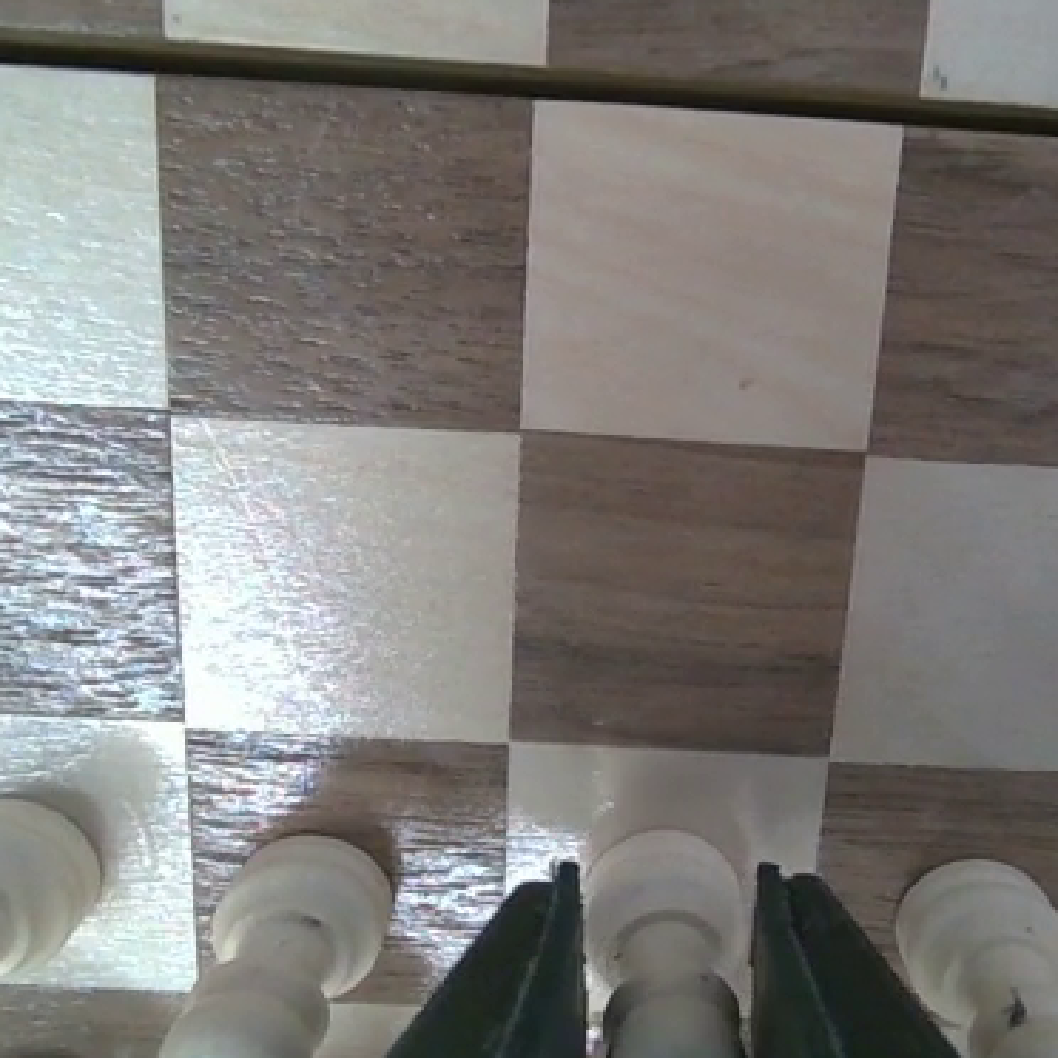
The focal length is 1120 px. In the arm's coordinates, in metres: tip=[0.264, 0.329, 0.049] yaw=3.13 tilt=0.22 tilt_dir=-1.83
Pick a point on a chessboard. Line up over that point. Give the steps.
Chessboard: at (473, 487)
Where the gripper would land: (669, 933)
Gap right in the picture ≈ -0.016 m
Gap up in the picture ≈ 0.037 m
Picture right, in the arm's axes = (cos(yaw), sin(yaw)) = (cos(3.13), sin(3.13)) = (-1.000, 0.012)
Picture up, in the arm's axes = (-sin(yaw), cos(yaw)) = (-0.012, -1.000)
Move = gap right × picture right + gap up × picture up = -0.016 × (-1.000, 0.012) + 0.037 × (-0.012, -1.000) = (0.016, -0.037) m
Goal = tip + move = (0.264, 0.329) + (0.016, -0.037) = (0.280, 0.292) m
Length of the move = √(0.016² + (-0.037)²) = 0.040 m
Lined up already (within 0.02 m)? 0.040 ≥ 0.02, so no
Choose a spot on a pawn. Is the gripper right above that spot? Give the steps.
Pawn: at (1, 885)
Where the gripper would land: (669, 933)
Gap right in the picture ≈ -0.058 m
Gap up in the picture ≈ 0.003 m
Picture right, in the arm's axes = (cos(yaw), sin(yaw)) = (cos(3.13), sin(3.13)) = (-1.000, 0.012)
Picture up, in the arm's axes = (-sin(yaw), cos(yaw)) = (-0.012, -1.000)
Move = gap right × picture right + gap up × picture up = -0.058 × (-1.000, 0.012) + 0.003 × (-0.012, -1.000) = (0.058, -0.004) m
Goal = tip + move = (0.264, 0.329) + (0.058, -0.004) = (0.322, 0.325) m
Length of the move = √(0.058² + (-0.004)²) = 0.058 m
Lined up (within 0.02 m)? 0.058 ≥ 0.02, so no
